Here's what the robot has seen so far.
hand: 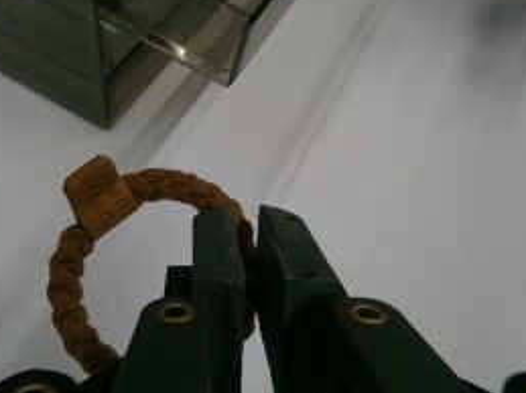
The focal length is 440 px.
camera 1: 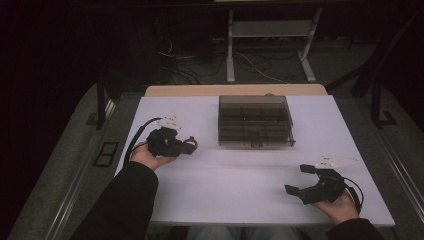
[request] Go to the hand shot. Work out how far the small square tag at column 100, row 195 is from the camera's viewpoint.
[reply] Looks like 9.0 cm.
